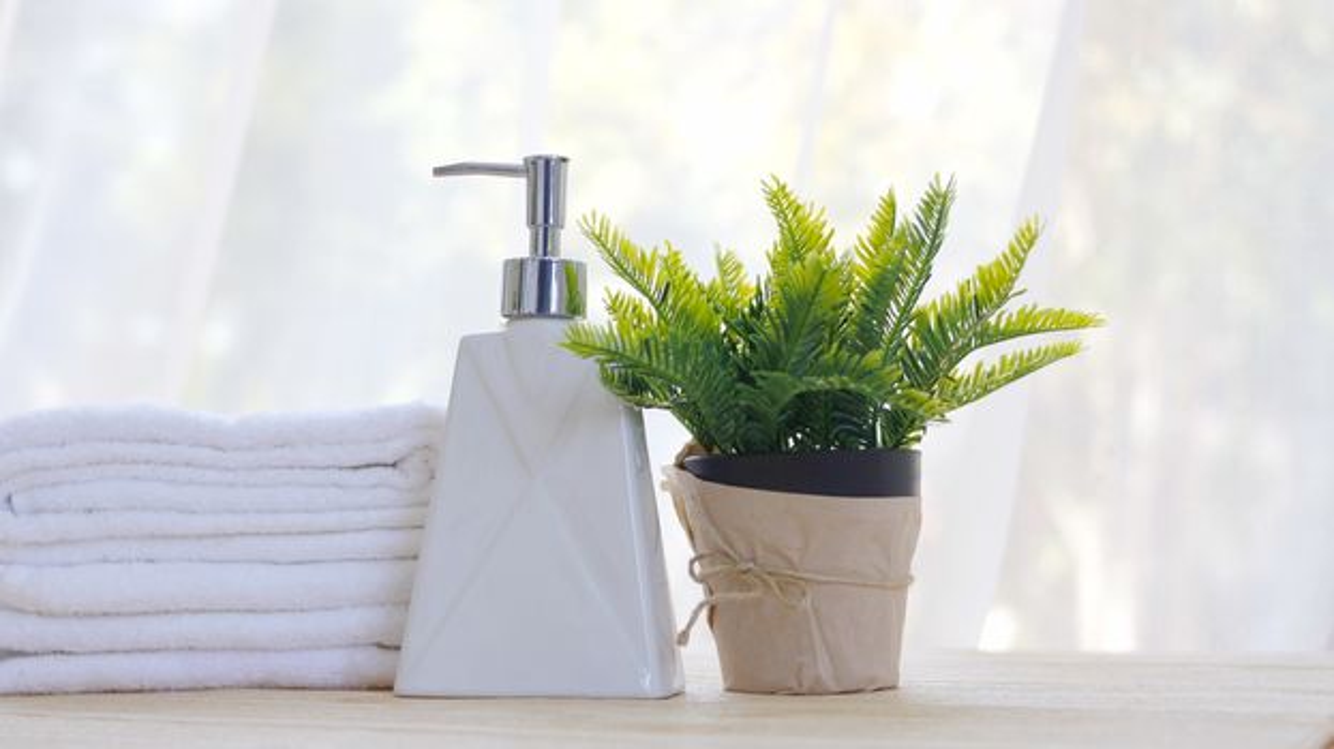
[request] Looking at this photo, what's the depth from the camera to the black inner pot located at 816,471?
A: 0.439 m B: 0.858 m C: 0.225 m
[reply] B
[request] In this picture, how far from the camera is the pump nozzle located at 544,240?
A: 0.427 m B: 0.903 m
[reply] B
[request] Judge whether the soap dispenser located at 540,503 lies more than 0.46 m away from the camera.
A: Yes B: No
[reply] A
